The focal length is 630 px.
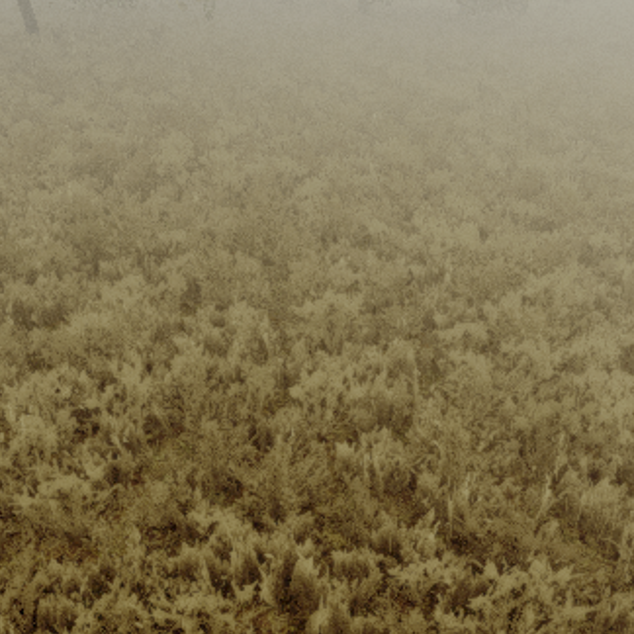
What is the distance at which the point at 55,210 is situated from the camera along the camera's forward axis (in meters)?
8.79

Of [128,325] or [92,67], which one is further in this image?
[92,67]

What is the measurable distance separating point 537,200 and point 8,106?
34.5 feet

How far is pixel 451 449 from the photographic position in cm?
434

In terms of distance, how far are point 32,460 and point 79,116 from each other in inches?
413

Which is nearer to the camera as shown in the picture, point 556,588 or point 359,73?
point 556,588

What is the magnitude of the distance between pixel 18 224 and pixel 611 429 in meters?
7.20

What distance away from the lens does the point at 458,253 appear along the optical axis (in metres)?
7.24

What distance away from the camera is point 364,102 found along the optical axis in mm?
14438

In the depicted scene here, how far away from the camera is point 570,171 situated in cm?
1072

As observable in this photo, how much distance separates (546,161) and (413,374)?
19.8 ft

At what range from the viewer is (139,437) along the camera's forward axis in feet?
15.4

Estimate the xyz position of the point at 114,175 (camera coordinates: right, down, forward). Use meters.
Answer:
(-3.04, -2.05, 9.72)

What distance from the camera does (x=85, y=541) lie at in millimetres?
3997

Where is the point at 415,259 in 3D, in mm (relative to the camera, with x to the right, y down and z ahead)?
(1197, -646, 7761)

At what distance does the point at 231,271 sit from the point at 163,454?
2.33 metres

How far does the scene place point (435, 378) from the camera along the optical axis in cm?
592

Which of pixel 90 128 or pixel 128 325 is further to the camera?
pixel 90 128

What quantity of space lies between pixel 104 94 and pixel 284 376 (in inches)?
407

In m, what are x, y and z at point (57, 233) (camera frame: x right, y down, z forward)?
(-3.25, -0.99, 8.03)

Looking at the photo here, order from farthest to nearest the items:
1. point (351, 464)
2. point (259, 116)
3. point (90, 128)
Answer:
point (259, 116)
point (90, 128)
point (351, 464)

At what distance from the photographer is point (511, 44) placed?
22.0 metres

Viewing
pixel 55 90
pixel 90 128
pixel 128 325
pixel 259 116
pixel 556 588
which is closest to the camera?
pixel 556 588
